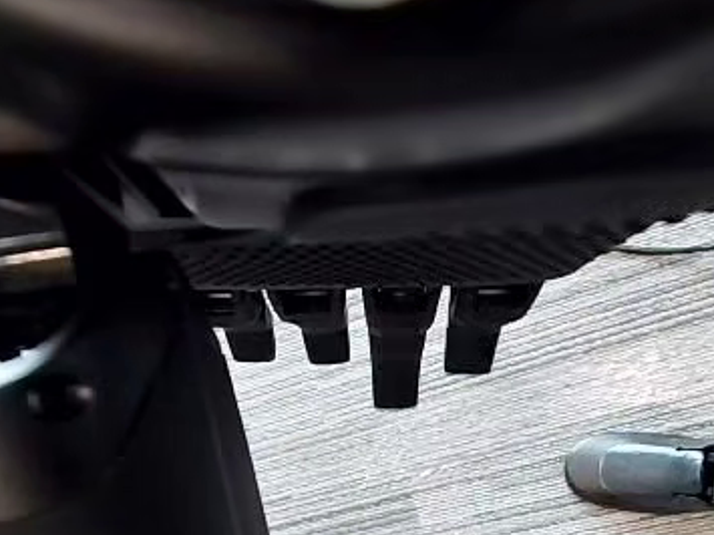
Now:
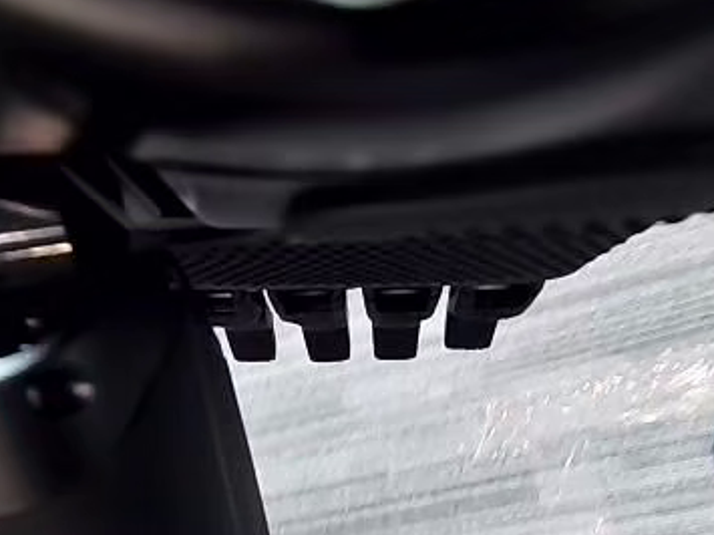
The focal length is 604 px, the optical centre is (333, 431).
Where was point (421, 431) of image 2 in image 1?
[316, 460]
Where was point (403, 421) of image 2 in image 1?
[300, 451]
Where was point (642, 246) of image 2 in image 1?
hidden
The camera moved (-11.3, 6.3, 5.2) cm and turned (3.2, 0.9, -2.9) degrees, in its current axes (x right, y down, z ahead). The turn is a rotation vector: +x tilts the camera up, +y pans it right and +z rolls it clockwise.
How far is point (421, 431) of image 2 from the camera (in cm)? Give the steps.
In image 1: (316, 460)
Lens distortion: small
Without the rotation = (316, 460) rotated by (-3.2, -0.9, 2.9) degrees = (304, 493)
Disparity in x = 304 - 421 = -117 px
Pixels from centre = 304 - 333 = -29 px
Depth = (focal length * move right - pixels from centre * move ahead) / disparity = (604 * (-11.3) - (-29) * 5.2) / (-117) = (-6825.2 - (-150.8)) / (-117) = -6674.4 / (-117) = 57.0 cm
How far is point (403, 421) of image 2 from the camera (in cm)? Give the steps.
In image 1: (300, 451)
Lens distortion: small
Without the rotation = (300, 451) rotated by (-3.2, -0.9, 2.9) degrees = (289, 483)
Disparity in x = 289 - 403 = -114 px
Pixels from centre = 289 - 333 = -44 px
Depth = (focal length * move right - pixels from centre * move ahead) / disparity = (604 * (-11.3) - (-44) * 5.2) / (-114) = (-6825.2 - (-228.8)) / (-114) = -6596.4 / (-114) = 57.9 cm
